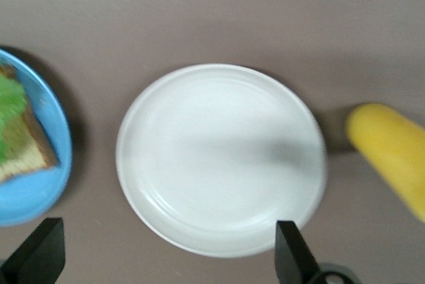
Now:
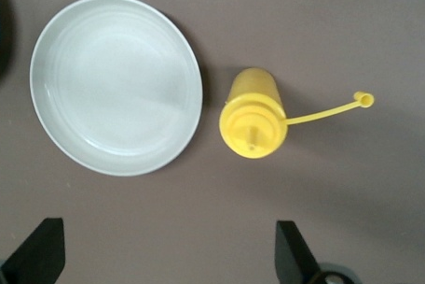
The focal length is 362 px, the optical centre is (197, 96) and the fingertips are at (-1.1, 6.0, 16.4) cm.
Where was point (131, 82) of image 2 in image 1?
[231, 150]
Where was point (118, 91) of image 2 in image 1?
[218, 162]
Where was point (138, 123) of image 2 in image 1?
[247, 192]
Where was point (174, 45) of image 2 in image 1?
[273, 99]
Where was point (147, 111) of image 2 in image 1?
[255, 176]
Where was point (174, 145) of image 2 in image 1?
[297, 207]
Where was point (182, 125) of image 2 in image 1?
[300, 183]
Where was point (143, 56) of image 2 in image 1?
[239, 120]
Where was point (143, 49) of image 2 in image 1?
[238, 113]
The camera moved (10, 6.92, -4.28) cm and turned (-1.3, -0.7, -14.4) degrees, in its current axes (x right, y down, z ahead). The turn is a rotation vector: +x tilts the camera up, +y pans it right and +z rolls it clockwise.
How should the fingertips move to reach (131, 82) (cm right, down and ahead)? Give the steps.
Match in image 1: (231, 150)
Lens distortion: small
Corrected for the turn = (231, 150) rotated by (1.3, 0.7, 14.4) degrees = (222, 149)
Shift in x = 222 - 131 = 91 px
Pixels from centre = 222 - 197 = 25 px
Depth = (focal length * move right - pixels from centre * move ahead) / shift = (362 * 10 - 25 * (-4.28)) / 91 = (3620 - (-107)) / 91 = 3727 / 91 = 41.0 cm
Right of the camera = (x - centre x) * depth / focal length = (131 - 197) * 41.0 / 362 = -7.5 cm
Down from the camera = (y - centre y) * depth / focal length = (82 - 96) * 41.0 / 362 = -1.6 cm
Offset = (right, down, depth) - fingertips = (-7.5, -1.6, 41.0) - (-1.1, 6.0, 16.4) = (-6.4, -7.6, 24.6) cm
Is that point where the fingertips would close? no
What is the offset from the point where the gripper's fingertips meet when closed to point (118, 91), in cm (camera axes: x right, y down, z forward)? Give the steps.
Match in image 1: (218, 162)
Lens distortion: small
Corrected for the turn = (218, 162) rotated by (1.3, 0.7, 14.4) degrees = (206, 157)
Shift in x = 206 - 118 = 88 px
Pixels from centre = 206 - 197 = 9 px
Depth = (focal length * move right - pixels from centre * move ahead) / shift = (362 * 10 - 9 * (-4.28)) / 88 = (3620 - (-38.52)) / 88 = 3658.52 / 88 = 41.6 cm
Right of the camera = (x - centre x) * depth / focal length = (118 - 197) * 41.6 / 362 = -9.1 cm
Down from the camera = (y - centre y) * depth / focal length = (91 - 96) * 41.6 / 362 = -0.6 cm
Offset = (right, down, depth) - fingertips = (-9.1, -0.6, 41.6) - (-1.1, 6.0, 16.4) = (-8.0, -6.6, 25.2) cm
Is that point where the fingertips would close? no
